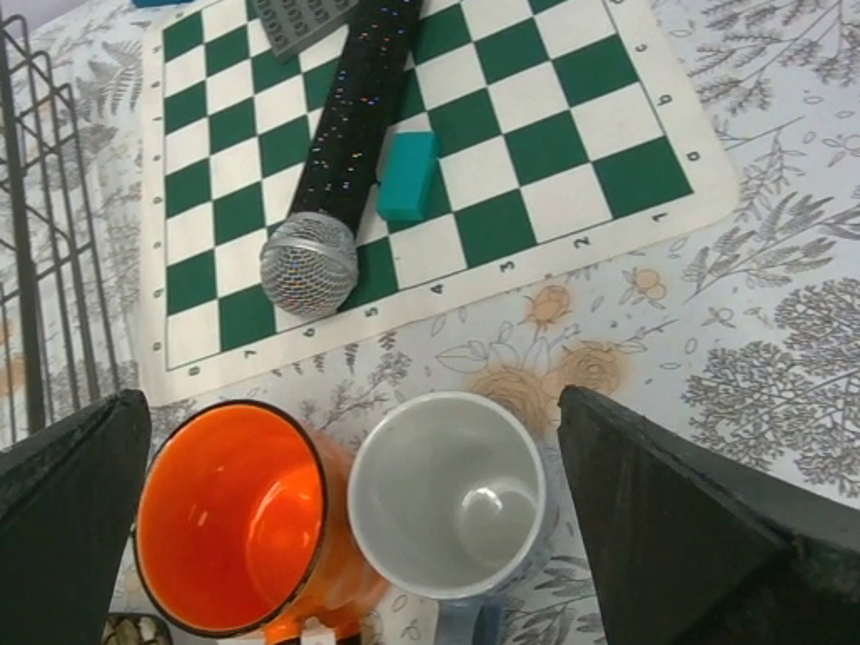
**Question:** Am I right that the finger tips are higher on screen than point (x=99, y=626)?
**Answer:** Yes.

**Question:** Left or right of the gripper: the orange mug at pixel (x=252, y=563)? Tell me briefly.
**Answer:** Left, I think.

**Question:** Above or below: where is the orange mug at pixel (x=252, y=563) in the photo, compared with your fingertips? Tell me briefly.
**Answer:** The orange mug at pixel (x=252, y=563) appears below the fingertips in the photo.

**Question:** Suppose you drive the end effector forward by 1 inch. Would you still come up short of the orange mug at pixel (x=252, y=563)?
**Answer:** Yes

